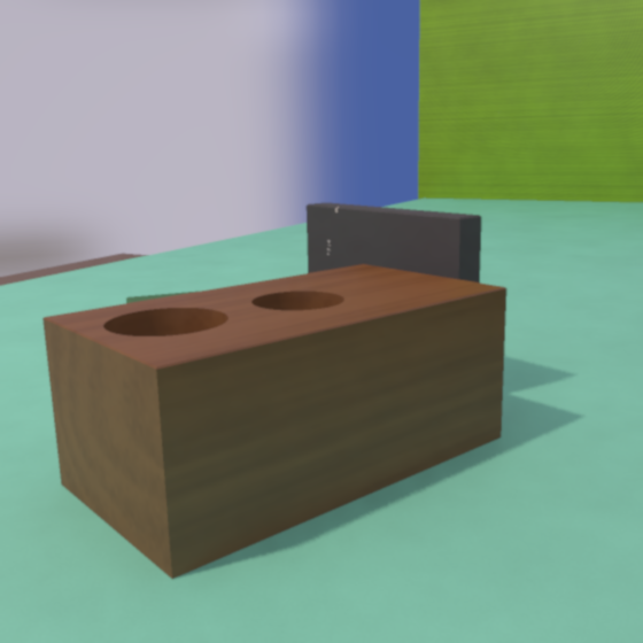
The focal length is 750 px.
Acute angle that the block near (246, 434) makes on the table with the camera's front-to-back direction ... 50°
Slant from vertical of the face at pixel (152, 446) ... 0°
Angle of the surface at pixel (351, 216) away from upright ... 0°
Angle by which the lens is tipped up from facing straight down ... 76°
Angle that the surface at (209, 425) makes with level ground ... 90°
